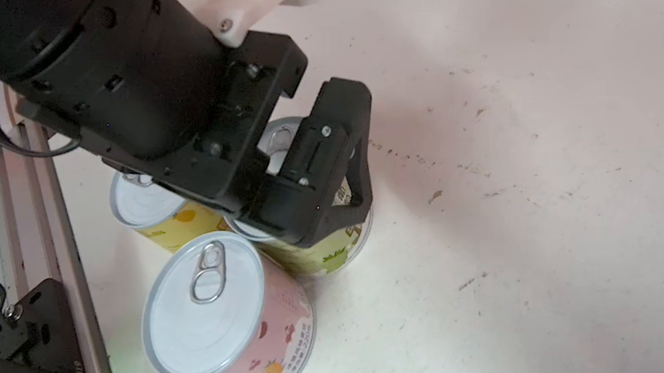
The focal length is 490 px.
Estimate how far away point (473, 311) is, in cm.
26.9
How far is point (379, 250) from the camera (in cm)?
30.5
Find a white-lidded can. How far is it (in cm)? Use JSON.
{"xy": [228, 314], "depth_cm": 24.9}
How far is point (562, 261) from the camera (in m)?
0.265
